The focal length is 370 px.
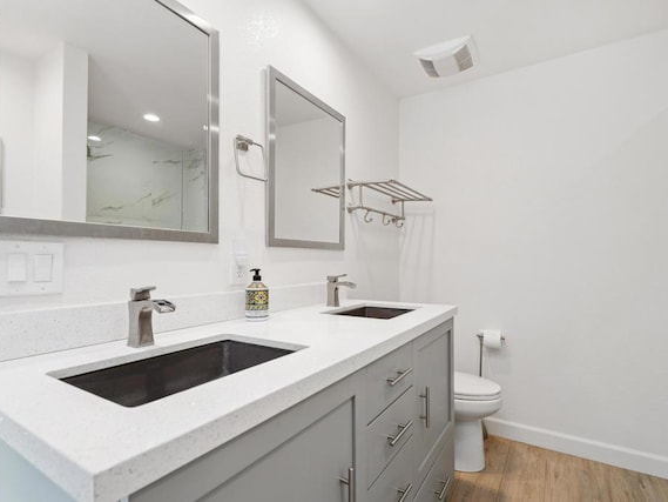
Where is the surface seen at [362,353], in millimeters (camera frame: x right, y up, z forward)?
(68, -243, 874)

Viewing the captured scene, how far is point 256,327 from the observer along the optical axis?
1181 mm

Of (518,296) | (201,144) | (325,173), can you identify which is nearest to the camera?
(201,144)

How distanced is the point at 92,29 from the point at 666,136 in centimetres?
257

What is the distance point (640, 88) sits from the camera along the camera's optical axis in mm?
1966

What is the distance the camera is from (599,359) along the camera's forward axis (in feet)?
6.70

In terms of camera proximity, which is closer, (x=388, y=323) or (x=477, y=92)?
(x=388, y=323)

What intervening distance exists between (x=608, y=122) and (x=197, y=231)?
227cm

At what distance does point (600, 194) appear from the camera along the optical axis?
2.06 metres

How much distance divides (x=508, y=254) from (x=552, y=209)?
0.37 m

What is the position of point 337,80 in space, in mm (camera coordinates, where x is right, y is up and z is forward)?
(22, 945, 2050)

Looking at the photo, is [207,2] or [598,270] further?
[598,270]

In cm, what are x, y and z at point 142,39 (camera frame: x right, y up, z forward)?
(-56, 62, 111)

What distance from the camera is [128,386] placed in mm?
869

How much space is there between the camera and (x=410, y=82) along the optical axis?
2553 mm

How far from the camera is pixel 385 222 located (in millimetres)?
2556

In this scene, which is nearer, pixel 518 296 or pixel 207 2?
pixel 207 2

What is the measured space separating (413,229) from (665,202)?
1.42 metres

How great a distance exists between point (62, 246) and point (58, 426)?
56 centimetres

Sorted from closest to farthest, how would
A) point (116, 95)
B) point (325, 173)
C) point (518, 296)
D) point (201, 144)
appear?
point (116, 95) → point (201, 144) → point (325, 173) → point (518, 296)

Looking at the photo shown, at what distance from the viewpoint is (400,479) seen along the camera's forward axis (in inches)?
44.7

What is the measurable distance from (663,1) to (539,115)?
0.71 m

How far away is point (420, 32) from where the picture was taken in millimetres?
2008
